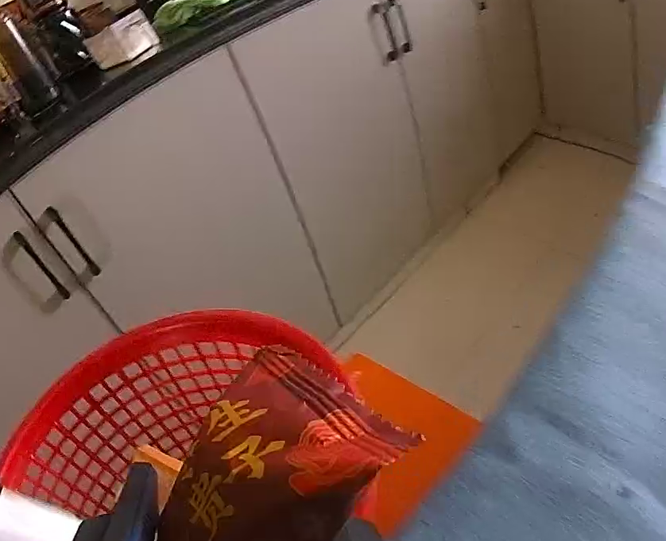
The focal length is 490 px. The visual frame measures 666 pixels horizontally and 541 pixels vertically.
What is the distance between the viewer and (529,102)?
1.485 metres

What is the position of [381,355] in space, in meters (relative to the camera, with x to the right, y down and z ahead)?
(0.114, 0.190, 1.103)

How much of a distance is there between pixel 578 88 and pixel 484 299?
34.35 inches

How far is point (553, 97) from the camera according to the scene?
150.9 cm

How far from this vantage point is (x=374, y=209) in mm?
1071

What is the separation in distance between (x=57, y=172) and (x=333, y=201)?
0.540 metres

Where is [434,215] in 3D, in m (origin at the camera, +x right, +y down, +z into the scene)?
(0.269, -0.147, 1.265)

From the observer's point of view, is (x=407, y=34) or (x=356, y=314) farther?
(x=356, y=314)

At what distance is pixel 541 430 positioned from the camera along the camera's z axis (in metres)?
0.165

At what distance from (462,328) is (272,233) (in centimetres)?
51.6

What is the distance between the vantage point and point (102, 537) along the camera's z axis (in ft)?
0.237

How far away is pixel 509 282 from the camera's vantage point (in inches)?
46.55

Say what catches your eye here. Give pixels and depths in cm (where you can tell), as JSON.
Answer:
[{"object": "orange support", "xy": [412, 407]}, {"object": "dark red snack packet", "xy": [269, 486], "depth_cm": 7.3}]

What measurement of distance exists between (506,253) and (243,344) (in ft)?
3.725

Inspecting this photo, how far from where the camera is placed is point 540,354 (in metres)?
0.192

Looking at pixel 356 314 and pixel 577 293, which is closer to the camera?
pixel 577 293

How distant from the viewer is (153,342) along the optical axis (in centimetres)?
25.9

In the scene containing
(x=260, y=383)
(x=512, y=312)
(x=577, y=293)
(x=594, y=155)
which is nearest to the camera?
(x=260, y=383)
